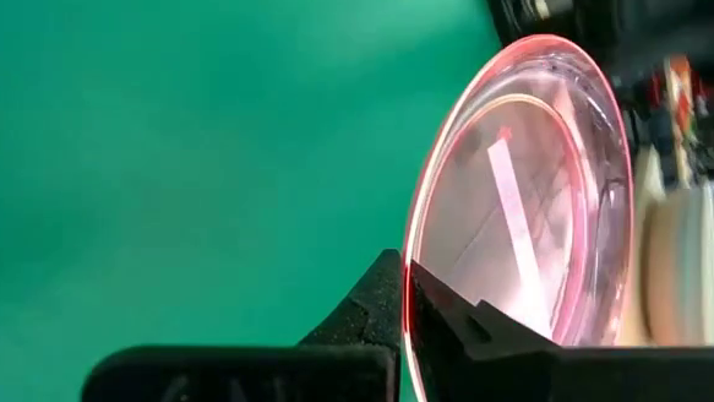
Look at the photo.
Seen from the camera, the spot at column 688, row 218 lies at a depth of 0.37 meters.
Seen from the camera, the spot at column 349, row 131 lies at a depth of 0.31 meters.
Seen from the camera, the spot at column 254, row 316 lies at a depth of 0.25 meters.
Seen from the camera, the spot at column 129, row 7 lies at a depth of 0.20 meters.
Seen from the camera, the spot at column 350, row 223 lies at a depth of 0.31 meters.
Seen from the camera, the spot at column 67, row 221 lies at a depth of 0.19 meters.
